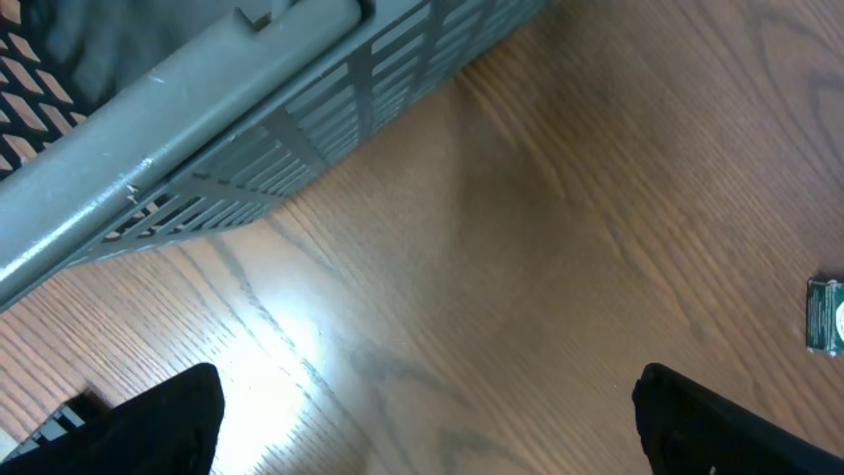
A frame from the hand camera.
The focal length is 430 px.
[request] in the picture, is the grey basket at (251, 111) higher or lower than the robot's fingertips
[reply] higher
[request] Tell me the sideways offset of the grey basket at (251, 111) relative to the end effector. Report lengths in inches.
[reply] left 1.9 inches
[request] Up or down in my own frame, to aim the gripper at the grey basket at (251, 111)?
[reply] up
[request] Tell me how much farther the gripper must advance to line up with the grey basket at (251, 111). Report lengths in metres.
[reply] 0.054 metres
